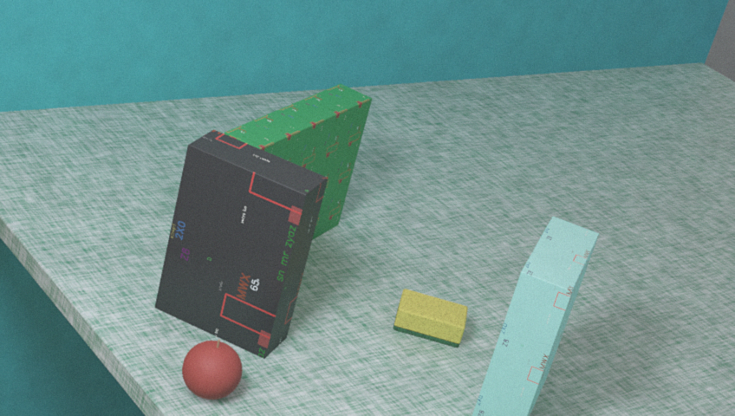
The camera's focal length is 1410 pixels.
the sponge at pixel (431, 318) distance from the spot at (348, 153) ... 29cm
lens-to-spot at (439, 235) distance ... 210cm
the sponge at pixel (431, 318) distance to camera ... 182cm
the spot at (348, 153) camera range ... 197cm
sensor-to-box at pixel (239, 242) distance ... 166cm
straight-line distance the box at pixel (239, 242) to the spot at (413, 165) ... 68cm
